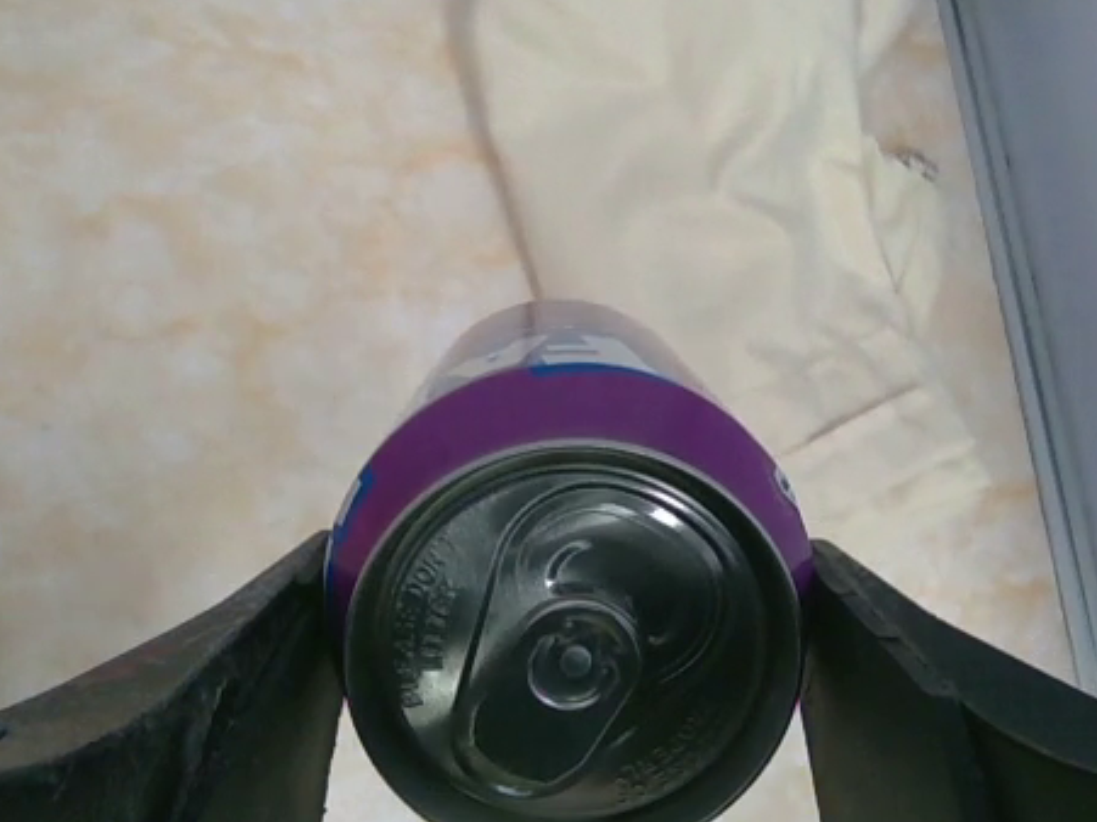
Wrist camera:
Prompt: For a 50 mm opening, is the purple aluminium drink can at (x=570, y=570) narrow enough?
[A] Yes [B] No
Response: B

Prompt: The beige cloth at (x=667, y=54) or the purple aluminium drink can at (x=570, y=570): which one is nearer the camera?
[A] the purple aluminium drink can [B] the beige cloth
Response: A

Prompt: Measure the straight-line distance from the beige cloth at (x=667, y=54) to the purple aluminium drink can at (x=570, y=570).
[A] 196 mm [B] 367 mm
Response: B

